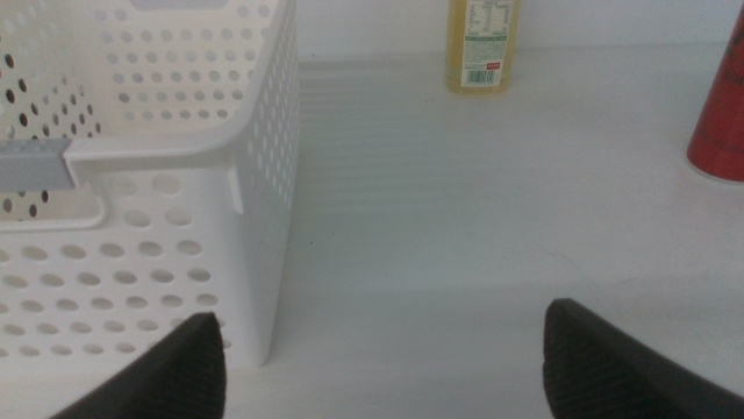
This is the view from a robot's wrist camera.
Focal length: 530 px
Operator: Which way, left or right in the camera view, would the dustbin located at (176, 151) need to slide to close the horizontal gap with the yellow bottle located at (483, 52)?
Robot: Right.
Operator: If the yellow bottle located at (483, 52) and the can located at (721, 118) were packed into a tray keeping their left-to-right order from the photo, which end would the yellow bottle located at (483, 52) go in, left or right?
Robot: Left.
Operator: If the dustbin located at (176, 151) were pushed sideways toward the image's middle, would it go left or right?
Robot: Right.
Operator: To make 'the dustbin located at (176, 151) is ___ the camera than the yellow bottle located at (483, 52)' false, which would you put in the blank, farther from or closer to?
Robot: Farther from.
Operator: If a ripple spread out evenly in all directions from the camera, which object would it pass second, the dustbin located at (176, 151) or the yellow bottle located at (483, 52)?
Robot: The yellow bottle.
